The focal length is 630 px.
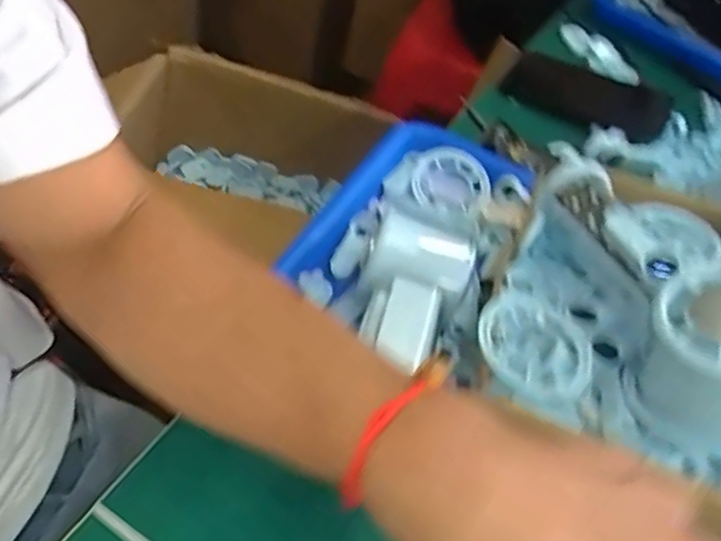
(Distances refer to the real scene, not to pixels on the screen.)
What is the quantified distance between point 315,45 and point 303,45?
32 mm

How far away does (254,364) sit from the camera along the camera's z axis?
234mm

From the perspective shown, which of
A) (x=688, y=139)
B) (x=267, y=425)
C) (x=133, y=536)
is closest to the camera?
(x=267, y=425)

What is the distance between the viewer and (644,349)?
1.036ft

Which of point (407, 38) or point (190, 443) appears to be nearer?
point (190, 443)

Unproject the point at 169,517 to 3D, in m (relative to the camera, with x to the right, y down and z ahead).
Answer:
(-0.091, 0.118, 0.303)

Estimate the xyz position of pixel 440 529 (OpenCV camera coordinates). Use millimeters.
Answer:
(23, 75, 183)

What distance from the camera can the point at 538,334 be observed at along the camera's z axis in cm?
32.5

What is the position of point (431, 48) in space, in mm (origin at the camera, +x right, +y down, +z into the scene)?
(138, -431, 1228)

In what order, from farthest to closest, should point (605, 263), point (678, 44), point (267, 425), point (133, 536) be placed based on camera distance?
point (678, 44), point (605, 263), point (133, 536), point (267, 425)

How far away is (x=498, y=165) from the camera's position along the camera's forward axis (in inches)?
18.62

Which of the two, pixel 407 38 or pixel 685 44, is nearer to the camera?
pixel 685 44

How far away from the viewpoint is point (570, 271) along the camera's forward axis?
0.362 metres

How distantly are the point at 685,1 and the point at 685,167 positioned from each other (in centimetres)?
30.4

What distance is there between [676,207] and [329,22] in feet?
3.967

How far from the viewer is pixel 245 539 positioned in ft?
0.984

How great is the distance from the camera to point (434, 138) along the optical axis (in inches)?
19.17

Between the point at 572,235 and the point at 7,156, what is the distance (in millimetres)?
276

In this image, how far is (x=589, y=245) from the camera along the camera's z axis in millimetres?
340

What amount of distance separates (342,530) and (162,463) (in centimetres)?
9.3

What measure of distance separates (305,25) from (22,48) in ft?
4.284

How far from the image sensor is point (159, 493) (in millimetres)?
306

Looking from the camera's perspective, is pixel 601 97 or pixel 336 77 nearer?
pixel 601 97
